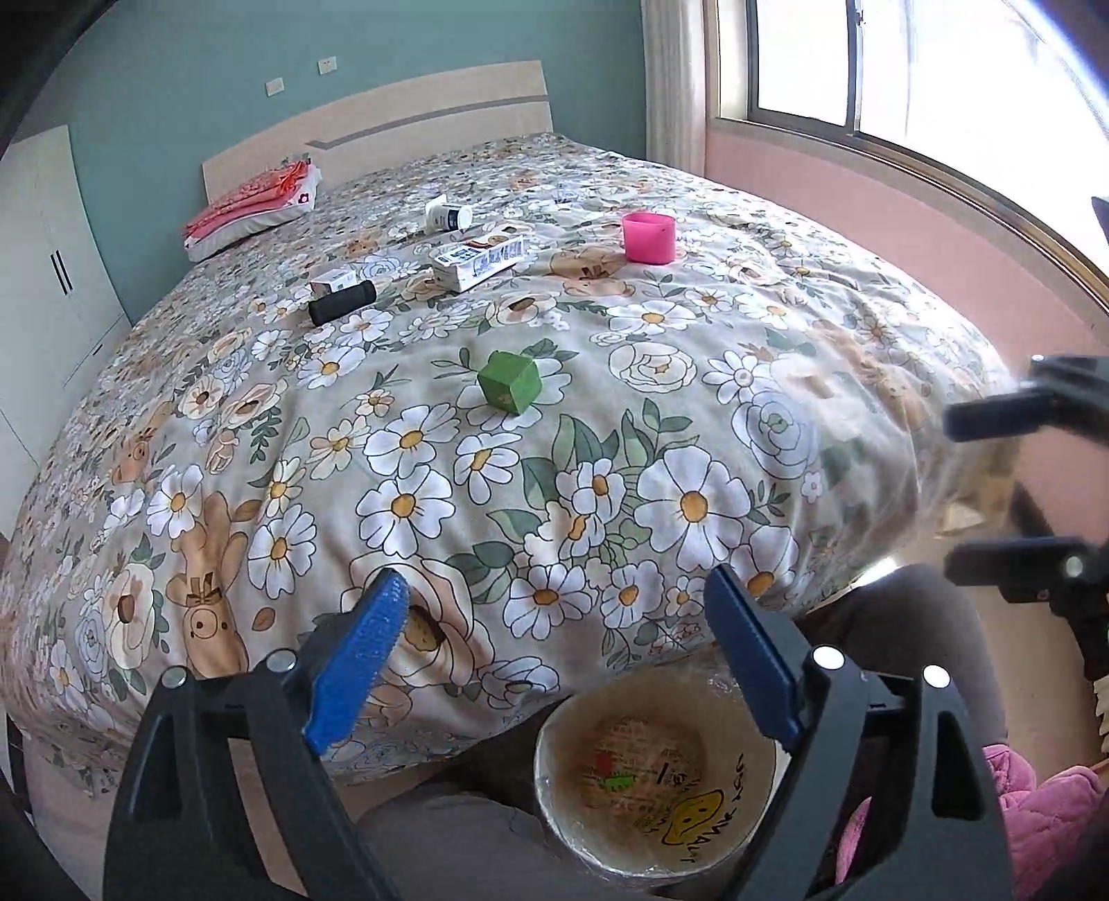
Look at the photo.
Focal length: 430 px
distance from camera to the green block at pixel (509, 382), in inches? 10.7 inches.
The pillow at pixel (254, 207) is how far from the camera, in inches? 45.0 inches.
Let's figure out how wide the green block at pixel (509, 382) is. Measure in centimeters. 4.3 centimeters.
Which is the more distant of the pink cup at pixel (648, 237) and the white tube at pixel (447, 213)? The white tube.
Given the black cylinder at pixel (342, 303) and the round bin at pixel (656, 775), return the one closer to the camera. The black cylinder.
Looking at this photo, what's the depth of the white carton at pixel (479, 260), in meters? 0.470 meters.
